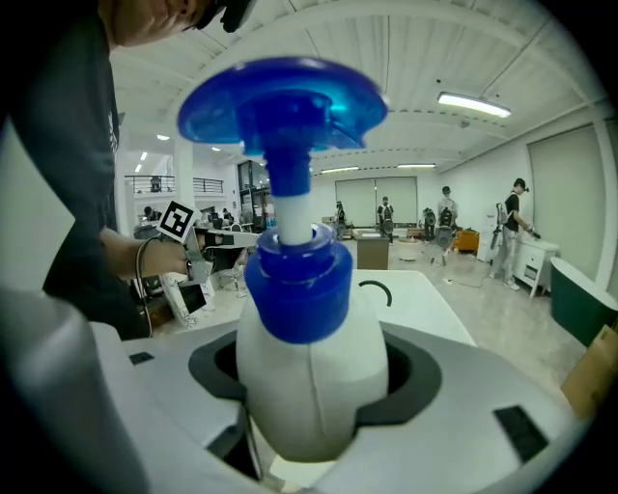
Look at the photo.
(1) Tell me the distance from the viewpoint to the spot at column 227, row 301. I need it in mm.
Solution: Roughly 1969 mm.
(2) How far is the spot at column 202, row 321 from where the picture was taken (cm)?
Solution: Roughly 147.3 cm.
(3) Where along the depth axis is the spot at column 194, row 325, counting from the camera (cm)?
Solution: Roughly 136.3 cm.
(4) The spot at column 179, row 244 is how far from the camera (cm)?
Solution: Roughly 21.8 cm.
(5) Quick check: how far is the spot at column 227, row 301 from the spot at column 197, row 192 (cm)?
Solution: Roughly 743.1 cm.
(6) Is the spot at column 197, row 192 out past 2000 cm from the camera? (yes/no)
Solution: No.
